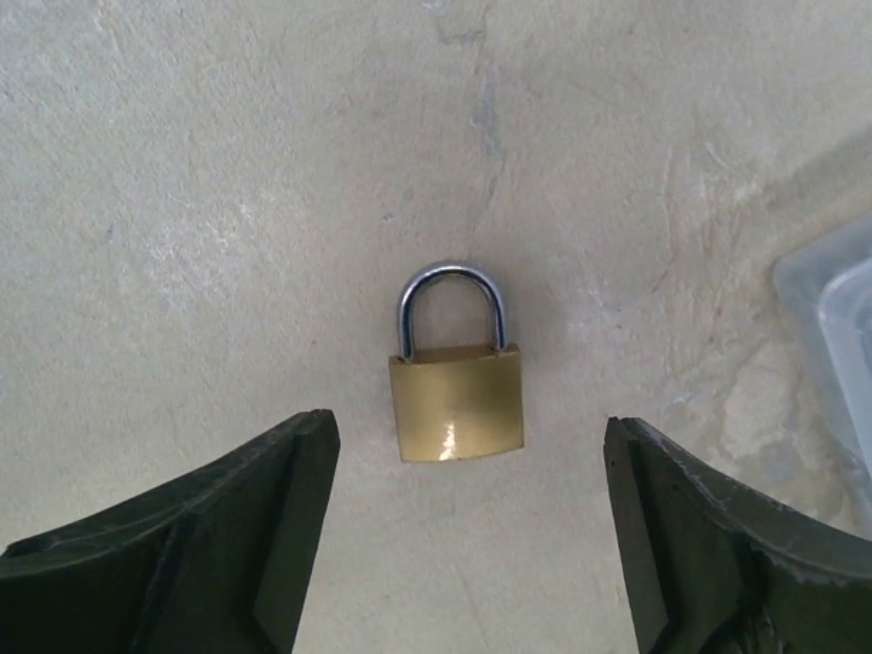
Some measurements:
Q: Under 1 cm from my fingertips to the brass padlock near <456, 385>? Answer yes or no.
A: no
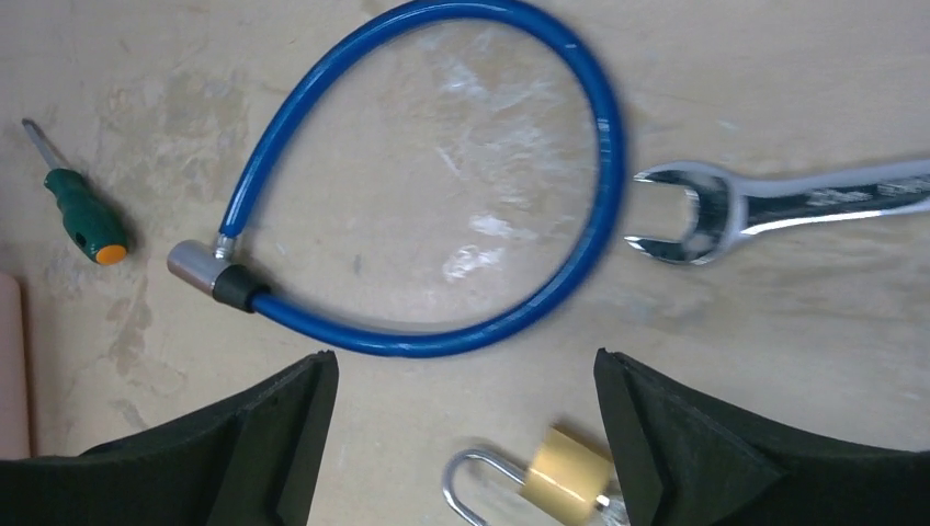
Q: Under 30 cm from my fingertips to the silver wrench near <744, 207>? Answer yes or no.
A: yes
